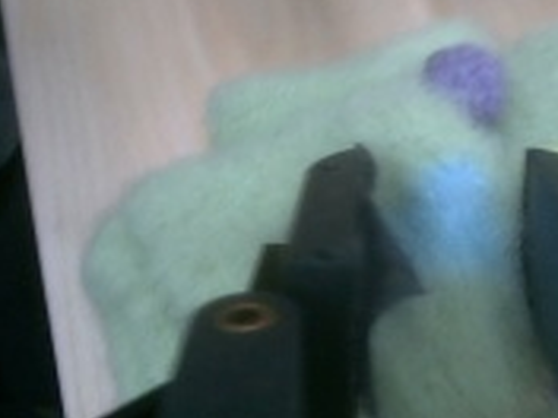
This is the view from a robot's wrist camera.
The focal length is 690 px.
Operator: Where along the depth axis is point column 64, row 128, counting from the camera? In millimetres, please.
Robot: Its depth is about 177 millimeters.
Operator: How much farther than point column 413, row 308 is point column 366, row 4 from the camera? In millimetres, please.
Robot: I'd say 89 millimeters.
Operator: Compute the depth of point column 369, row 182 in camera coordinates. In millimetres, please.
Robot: 86 millimeters or so.
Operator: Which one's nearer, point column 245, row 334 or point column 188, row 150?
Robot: Going with point column 245, row 334.
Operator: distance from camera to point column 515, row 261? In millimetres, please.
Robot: Somewhere near 82 millimeters.
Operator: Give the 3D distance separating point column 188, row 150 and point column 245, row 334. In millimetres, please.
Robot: Estimated: 106 millimeters.
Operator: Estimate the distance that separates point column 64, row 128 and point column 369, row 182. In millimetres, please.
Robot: That's roughly 113 millimeters.
